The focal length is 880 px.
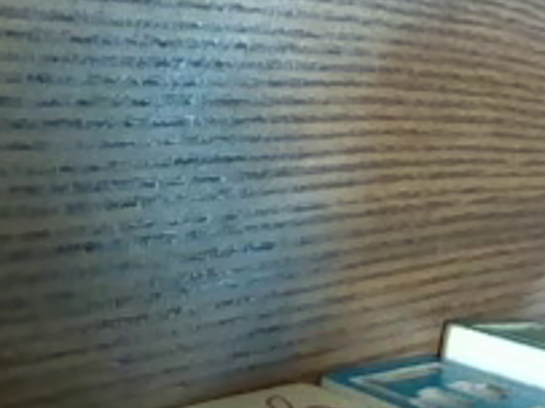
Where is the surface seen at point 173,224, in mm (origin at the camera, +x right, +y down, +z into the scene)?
(-12, 2, 104)

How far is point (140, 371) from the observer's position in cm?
10.3

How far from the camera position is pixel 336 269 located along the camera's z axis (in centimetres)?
12.9

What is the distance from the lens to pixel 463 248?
0.508ft

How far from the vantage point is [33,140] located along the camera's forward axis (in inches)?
3.45

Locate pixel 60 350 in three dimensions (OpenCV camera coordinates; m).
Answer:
(-0.024, 0.016, 0.094)

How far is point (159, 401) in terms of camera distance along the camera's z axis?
0.11 meters

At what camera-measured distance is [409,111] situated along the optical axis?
5.37 inches

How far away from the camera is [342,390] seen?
0.12m

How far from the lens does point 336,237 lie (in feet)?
0.42

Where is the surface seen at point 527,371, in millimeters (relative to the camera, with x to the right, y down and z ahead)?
(38, 26, 140)

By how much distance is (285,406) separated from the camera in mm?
113
